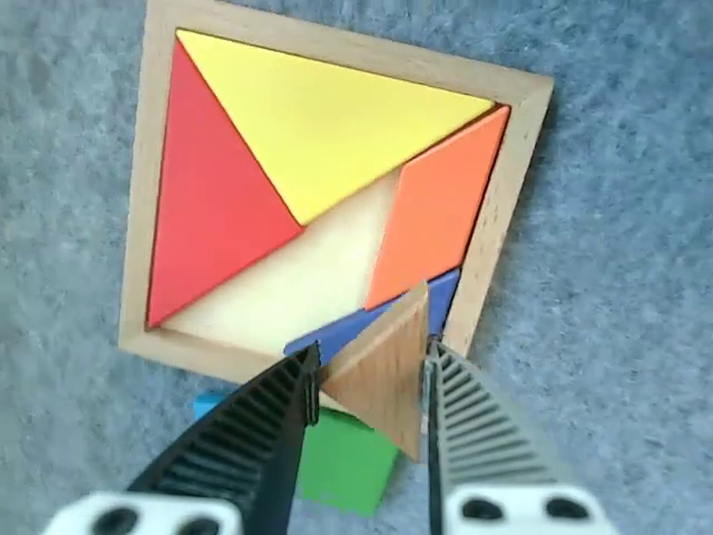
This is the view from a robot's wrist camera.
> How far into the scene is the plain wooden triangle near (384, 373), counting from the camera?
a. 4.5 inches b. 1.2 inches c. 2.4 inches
a
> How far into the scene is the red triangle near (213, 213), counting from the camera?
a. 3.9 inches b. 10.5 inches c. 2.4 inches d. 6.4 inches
d
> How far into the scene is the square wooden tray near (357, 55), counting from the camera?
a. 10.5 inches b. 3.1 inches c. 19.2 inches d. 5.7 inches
d
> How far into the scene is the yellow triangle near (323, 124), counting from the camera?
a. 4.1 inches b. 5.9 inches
b
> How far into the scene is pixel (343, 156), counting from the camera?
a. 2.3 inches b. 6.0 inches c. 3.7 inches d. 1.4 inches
b
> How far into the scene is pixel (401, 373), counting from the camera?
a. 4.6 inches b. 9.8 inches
a
